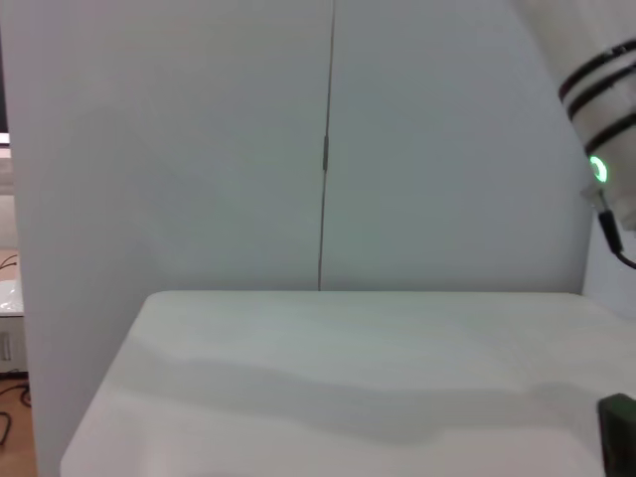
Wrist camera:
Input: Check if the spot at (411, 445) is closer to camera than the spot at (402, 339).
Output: Yes.
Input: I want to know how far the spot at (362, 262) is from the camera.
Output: 77.1 centimeters.
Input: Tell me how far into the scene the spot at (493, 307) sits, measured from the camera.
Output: 75.6 centimeters.
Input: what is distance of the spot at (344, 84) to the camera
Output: 70.6 centimeters.
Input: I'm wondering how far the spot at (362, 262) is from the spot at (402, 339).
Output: 15.7 centimeters.
